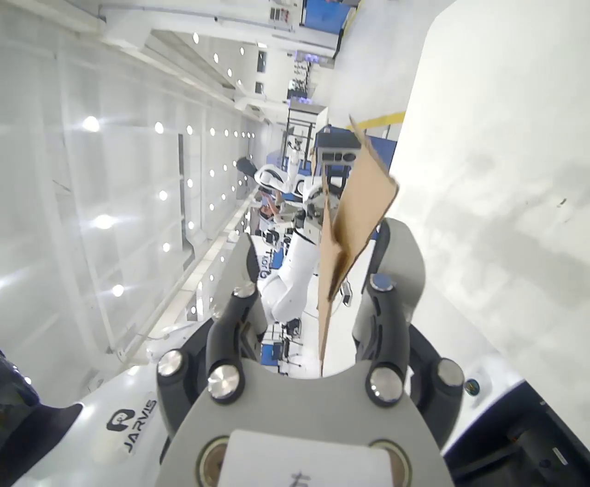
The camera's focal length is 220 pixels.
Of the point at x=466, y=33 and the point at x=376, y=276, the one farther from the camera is the point at x=466, y=33.
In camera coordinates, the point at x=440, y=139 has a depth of 0.477 m.
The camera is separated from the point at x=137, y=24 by 3.112 m.
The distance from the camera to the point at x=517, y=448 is 0.526 m.
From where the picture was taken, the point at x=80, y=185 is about 3.077 m away.
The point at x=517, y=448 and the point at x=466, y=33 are 1.046 m apart.
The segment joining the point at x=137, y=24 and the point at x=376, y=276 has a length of 5.250 m.
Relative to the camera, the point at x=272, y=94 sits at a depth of 6.648 m.
